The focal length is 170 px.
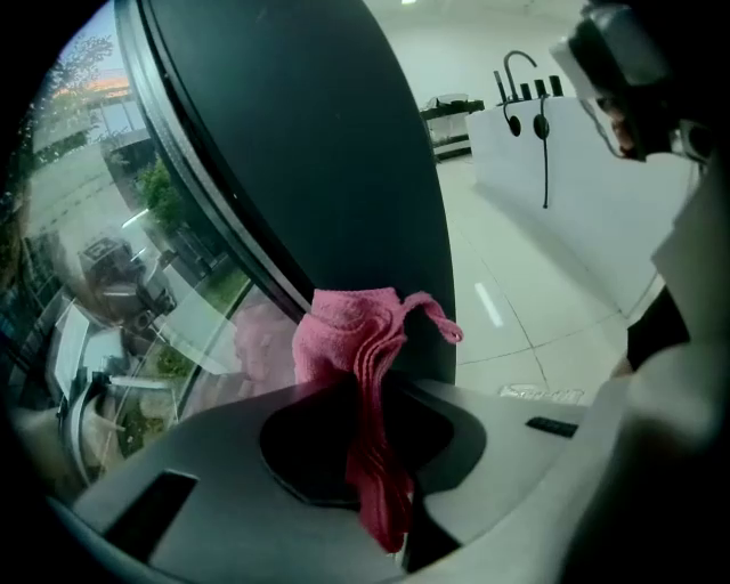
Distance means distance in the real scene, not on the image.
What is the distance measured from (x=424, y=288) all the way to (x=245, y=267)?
0.395 ft

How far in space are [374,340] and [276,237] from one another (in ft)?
0.273

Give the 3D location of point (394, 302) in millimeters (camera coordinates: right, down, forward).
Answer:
(16, 8, 103)

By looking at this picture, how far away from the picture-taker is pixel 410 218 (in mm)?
75

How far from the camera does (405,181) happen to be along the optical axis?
6.5 cm

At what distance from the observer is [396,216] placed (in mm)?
75

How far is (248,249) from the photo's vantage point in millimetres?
92

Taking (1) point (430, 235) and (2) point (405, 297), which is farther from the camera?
(2) point (405, 297)

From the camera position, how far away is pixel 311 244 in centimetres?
8.9

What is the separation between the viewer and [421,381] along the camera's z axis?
8.1 centimetres

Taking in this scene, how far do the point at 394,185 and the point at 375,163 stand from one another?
12mm

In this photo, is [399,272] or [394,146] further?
[399,272]

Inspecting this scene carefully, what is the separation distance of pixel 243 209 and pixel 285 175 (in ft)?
0.116

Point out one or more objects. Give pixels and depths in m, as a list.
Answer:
- cloth [348, 343]: 0.098 m

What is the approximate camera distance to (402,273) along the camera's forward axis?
0.333ft

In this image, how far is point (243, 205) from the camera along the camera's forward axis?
0.079 metres

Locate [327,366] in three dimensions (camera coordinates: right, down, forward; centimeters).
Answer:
(-2.5, 4.9, 10.1)
